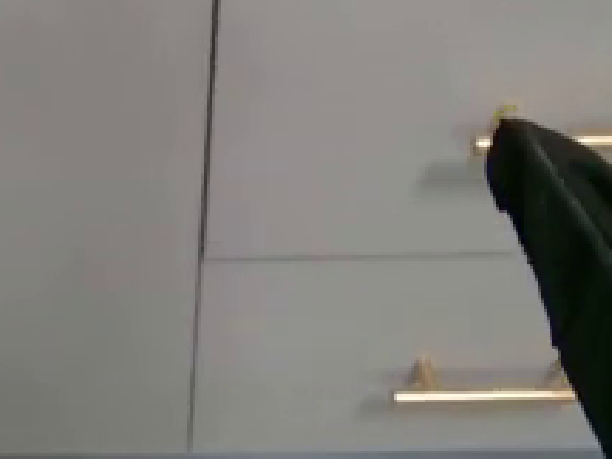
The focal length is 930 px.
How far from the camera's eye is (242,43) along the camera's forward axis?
1.448ft

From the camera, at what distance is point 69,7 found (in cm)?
40.8

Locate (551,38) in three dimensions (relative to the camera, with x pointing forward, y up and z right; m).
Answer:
(0.475, 0.092, 0.113)

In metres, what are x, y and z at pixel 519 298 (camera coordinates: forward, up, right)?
(0.626, -0.042, 0.127)

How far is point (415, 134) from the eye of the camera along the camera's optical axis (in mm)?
506

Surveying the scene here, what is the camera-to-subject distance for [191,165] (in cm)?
49.5

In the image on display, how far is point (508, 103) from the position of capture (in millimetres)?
501

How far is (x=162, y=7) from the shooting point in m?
0.42

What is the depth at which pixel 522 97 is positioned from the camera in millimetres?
501

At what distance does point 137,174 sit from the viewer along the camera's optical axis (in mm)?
492

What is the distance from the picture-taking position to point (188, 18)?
0.42 m

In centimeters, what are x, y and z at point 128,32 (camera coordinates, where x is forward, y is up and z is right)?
(42.5, 9.2, -8.2)
